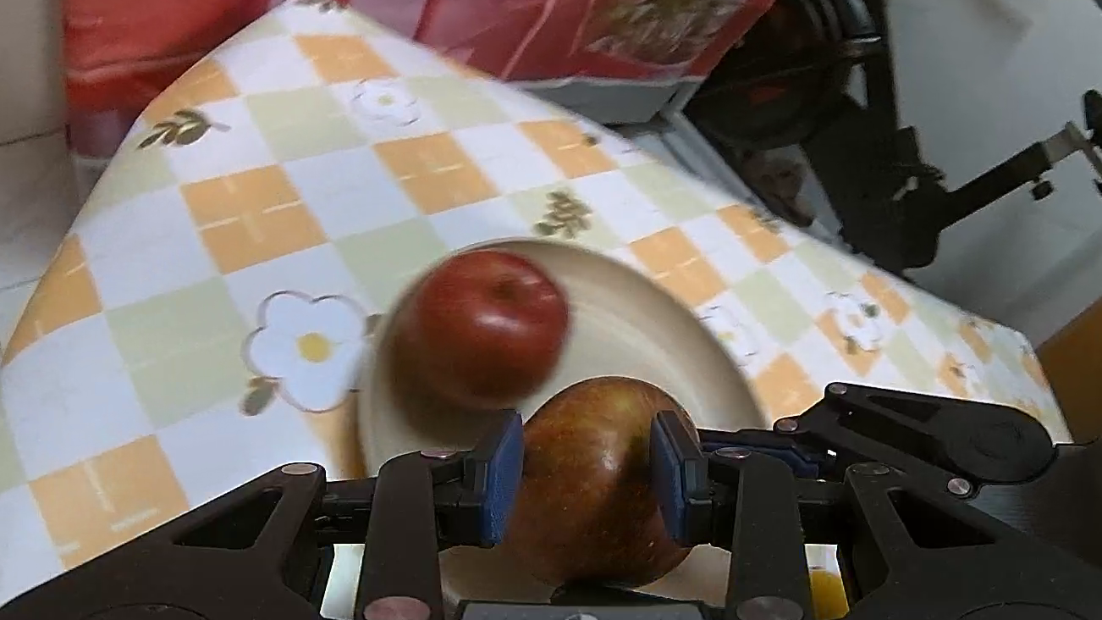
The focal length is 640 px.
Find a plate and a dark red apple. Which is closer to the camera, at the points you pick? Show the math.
Plate: at (630, 329), depth ≈ 32.0 cm
Dark red apple: at (485, 321), depth ≈ 21.6 cm
Compare the depths: 21.6 < 32.0
Closer: dark red apple
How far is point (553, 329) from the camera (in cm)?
23.2
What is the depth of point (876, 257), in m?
1.327
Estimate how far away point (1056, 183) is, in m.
1.211
